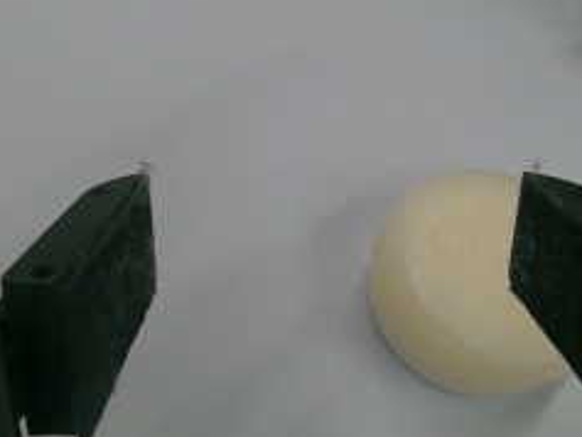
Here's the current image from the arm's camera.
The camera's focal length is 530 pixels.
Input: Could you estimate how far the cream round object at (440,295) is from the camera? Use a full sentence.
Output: The range from the camera to the cream round object at (440,295) is 14.1 cm.
